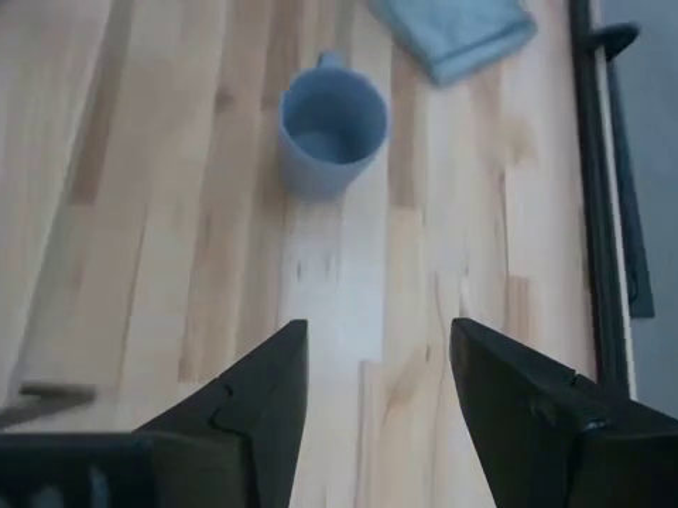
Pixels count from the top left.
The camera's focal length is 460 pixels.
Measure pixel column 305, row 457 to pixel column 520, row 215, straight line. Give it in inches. The distance is about 12.7 in.
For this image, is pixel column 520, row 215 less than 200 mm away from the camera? No
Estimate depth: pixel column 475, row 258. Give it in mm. Its depth is about 462 mm.
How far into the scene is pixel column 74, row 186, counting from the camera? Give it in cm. That's 39.7 cm.
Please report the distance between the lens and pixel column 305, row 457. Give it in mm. That's 386 mm.
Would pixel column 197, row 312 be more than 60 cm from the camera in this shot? No
